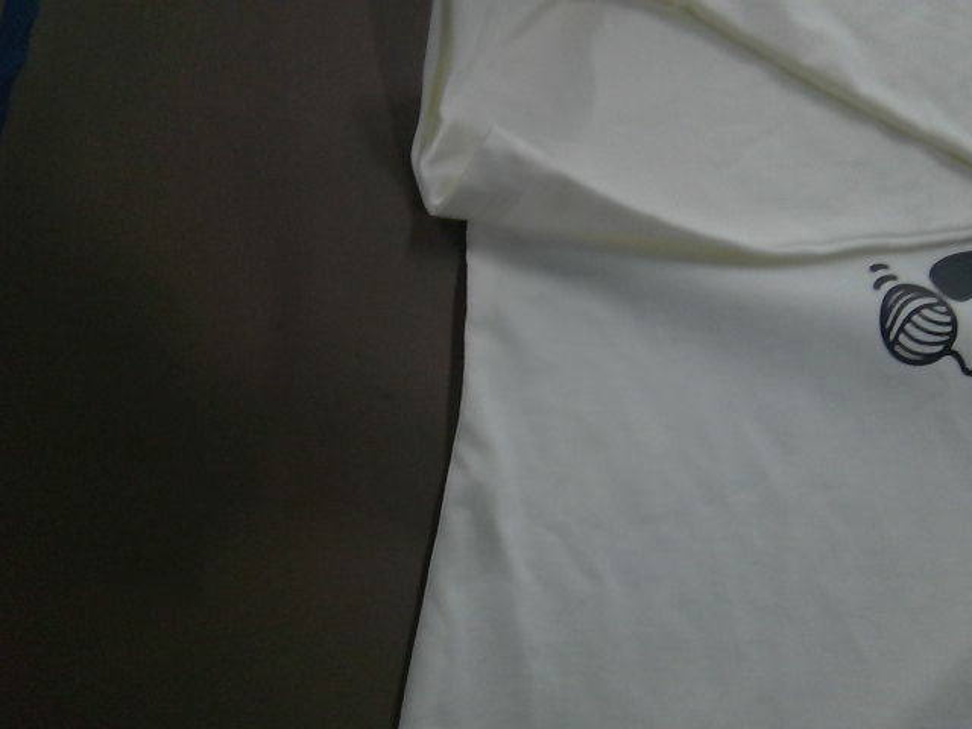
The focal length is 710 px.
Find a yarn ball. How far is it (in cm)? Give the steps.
Position in the image: (919, 325)
Endpoints: (906, 363), (928, 289)
Span in pixels = √((928 - 906)² + (363 - 289)²) = 77 px
Actual span ≈ 2.9 cm
Distance from the camera = focal length · actual span / span in pixels = 710 · 2.9 / 77 = 26.7 cm
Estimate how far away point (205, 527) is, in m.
0.208
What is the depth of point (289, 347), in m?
0.218
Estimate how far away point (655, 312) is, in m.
0.240
